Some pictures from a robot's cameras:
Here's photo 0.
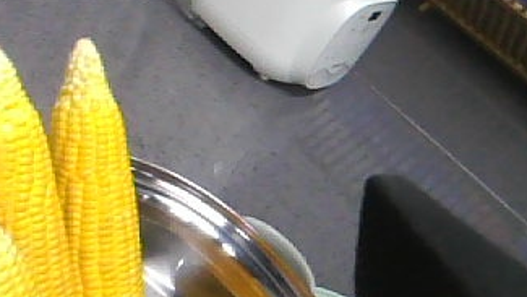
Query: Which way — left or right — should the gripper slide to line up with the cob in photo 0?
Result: Left
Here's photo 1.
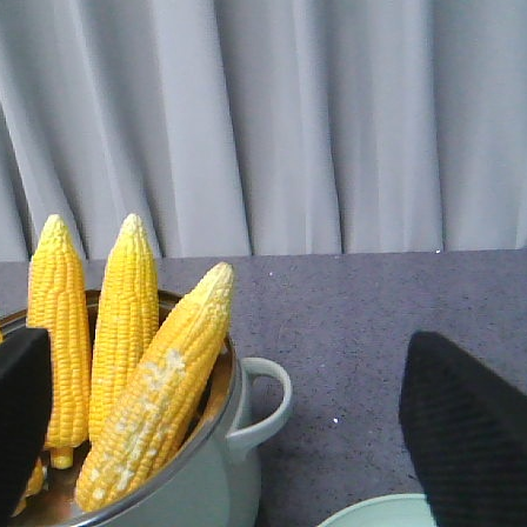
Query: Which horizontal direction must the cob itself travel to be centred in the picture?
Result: Right
